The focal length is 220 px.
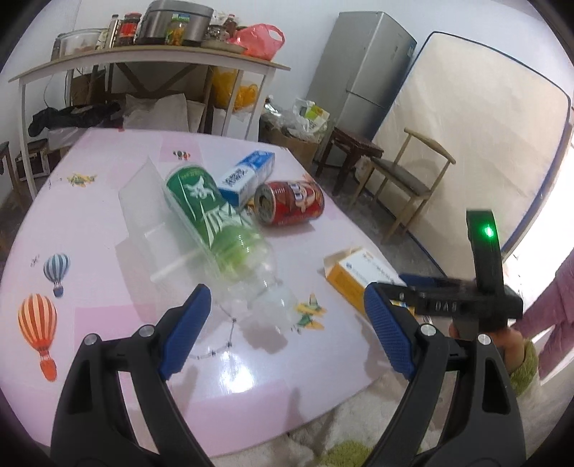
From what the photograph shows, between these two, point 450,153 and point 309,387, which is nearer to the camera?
point 309,387

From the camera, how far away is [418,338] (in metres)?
0.067

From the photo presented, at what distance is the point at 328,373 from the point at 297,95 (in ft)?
7.924

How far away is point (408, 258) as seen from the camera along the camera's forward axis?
52.01 inches

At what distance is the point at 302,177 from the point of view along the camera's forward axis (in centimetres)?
50.5

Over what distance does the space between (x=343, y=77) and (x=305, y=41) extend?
615mm

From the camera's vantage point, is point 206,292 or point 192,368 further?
point 192,368

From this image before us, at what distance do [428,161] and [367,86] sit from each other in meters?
0.839

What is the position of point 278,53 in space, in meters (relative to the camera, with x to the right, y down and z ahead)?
(-0.099, -1.690, 1.634)

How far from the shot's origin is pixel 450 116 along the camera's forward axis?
1203 mm

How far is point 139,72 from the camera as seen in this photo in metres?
1.040

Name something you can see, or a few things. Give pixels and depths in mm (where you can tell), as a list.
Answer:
- blue-and-white carton (248, 174): 350 mm
- clear plastic container (151, 219)

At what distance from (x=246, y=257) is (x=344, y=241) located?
219 mm

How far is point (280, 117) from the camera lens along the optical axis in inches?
63.91

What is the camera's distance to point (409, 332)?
7.1 cm

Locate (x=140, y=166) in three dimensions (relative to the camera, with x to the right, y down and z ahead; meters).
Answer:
(-0.285, -0.121, 0.343)

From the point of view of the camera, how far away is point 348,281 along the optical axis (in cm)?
25.9
